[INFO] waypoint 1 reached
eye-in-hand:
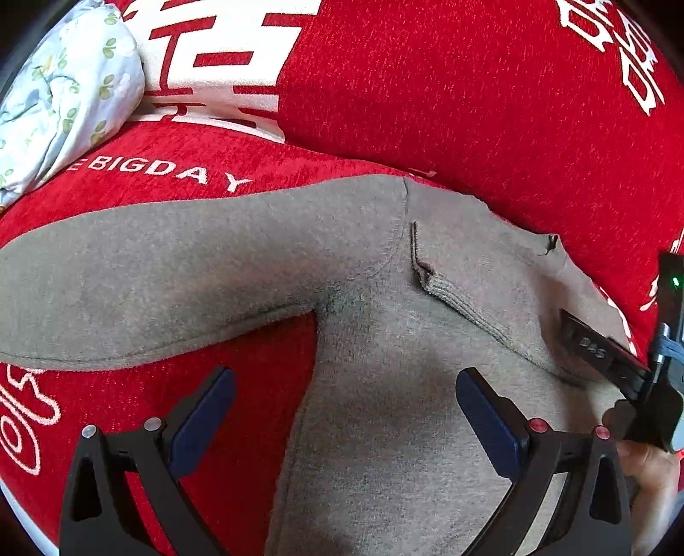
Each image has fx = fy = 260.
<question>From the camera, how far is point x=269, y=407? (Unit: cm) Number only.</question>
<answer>11.5</answer>
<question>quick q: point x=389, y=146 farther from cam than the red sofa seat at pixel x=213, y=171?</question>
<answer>yes</answer>
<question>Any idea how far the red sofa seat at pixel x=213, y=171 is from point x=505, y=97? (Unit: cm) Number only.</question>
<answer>30.0</answer>
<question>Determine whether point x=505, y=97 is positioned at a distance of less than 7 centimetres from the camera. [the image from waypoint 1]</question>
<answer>no</answer>
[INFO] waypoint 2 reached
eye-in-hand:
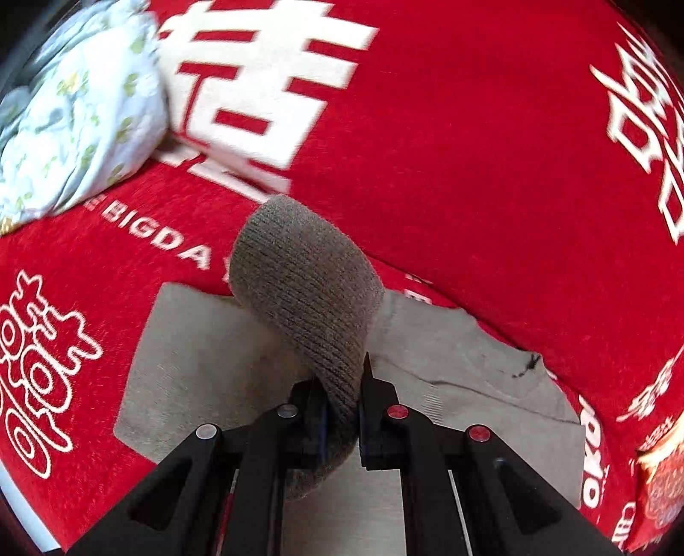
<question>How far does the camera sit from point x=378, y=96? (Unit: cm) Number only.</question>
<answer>20.1</answer>
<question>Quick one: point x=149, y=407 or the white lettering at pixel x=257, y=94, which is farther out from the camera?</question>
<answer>white lettering at pixel x=257, y=94</answer>
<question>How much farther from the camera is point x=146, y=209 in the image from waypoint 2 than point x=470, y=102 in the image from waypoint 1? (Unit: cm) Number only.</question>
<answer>3.8</answer>
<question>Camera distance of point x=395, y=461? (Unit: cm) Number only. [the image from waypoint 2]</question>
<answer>6.4</answer>
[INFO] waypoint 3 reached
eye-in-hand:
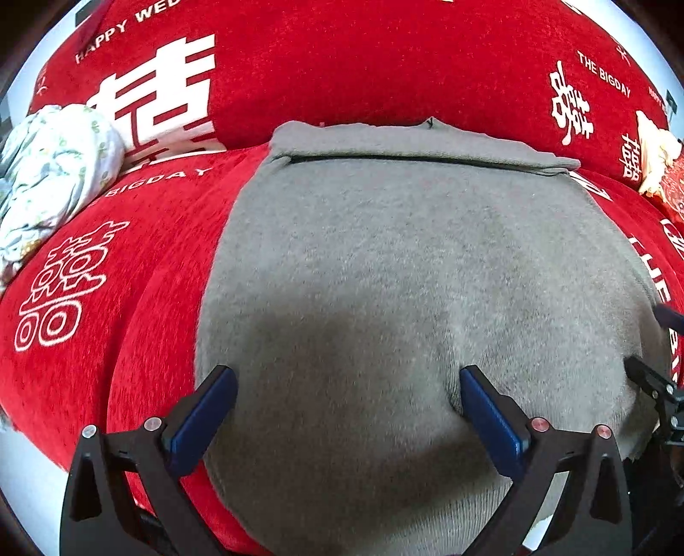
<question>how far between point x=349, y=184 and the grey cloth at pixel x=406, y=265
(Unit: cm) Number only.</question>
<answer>10.0</answer>
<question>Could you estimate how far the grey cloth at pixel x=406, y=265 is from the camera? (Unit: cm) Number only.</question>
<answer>14.2</answer>
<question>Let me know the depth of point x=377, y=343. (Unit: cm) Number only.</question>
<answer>11.6</answer>
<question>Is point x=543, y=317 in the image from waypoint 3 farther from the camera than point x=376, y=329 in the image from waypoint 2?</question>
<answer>no</answer>
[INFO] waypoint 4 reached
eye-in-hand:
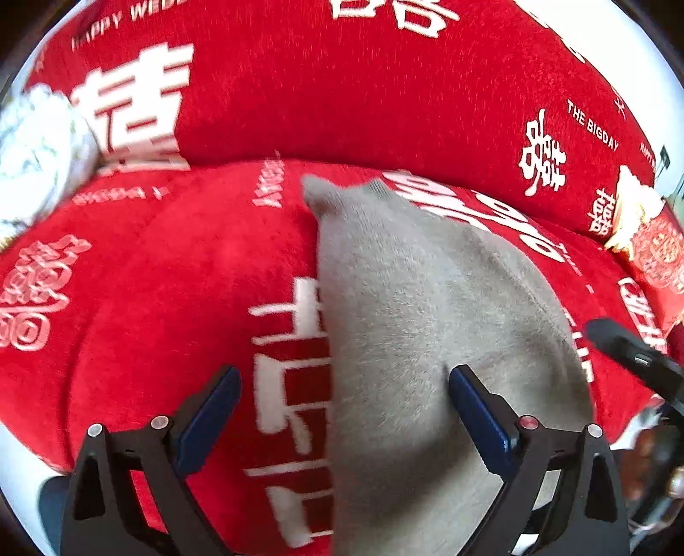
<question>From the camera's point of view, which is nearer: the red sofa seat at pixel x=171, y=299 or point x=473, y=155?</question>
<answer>red sofa seat at pixel x=171, y=299</answer>
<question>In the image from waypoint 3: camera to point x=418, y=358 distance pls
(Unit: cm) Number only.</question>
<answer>11.1</answer>
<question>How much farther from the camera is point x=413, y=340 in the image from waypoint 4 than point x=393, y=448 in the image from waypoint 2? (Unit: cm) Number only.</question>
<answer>6.0</answer>
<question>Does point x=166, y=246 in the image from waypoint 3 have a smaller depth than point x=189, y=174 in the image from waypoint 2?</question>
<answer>yes</answer>
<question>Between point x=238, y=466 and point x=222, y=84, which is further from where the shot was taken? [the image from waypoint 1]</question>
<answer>point x=222, y=84</answer>
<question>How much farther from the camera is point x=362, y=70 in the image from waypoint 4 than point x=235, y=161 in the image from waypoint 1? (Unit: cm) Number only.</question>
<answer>7.5</answer>
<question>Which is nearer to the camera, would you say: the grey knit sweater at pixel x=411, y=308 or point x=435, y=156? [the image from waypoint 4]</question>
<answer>grey knit sweater at pixel x=411, y=308</answer>
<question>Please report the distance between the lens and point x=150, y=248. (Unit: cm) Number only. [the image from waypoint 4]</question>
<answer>23.5</answer>
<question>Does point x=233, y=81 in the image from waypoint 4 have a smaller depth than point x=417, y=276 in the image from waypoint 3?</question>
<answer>no</answer>
